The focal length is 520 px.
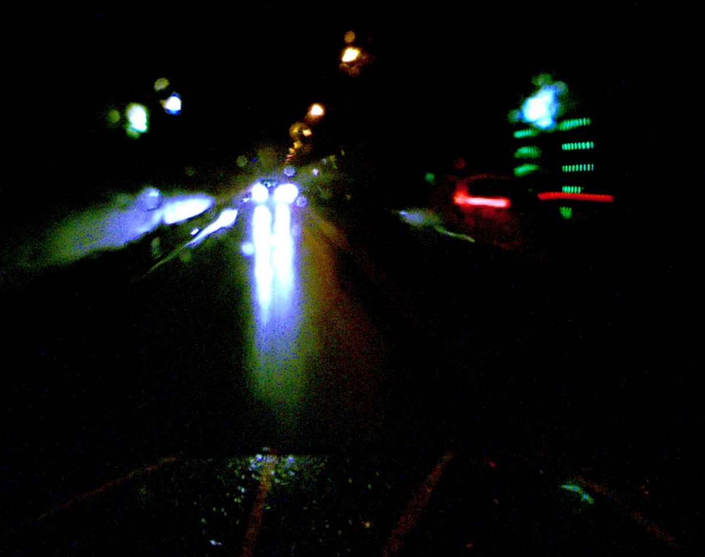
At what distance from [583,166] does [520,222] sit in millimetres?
7385

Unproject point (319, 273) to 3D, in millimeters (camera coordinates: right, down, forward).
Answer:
(-593, -91, 9577)

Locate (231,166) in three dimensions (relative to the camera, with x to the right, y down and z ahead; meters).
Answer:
(-9.27, -8.45, 39.12)

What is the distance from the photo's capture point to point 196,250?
12472 mm

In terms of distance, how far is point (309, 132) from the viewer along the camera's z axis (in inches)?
1355

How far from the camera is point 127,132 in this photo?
38.1 ft

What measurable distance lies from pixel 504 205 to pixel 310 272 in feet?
12.8

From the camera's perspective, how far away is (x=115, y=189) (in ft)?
36.4

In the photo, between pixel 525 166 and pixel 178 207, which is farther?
pixel 178 207

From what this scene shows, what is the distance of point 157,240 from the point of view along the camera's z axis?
13.2 meters

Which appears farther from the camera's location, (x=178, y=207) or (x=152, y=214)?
(x=178, y=207)

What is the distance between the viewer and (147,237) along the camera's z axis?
1326 cm

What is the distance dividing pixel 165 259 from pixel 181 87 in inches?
301

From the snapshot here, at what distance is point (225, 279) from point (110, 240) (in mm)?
3339

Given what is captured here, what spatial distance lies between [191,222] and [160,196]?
303 centimetres

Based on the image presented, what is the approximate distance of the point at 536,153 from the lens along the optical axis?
14221 millimetres

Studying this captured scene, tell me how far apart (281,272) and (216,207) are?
2014cm

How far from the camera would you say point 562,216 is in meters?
5.86

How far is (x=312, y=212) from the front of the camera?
26422 mm

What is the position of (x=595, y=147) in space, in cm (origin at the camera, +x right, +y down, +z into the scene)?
(516, -282, 1178)
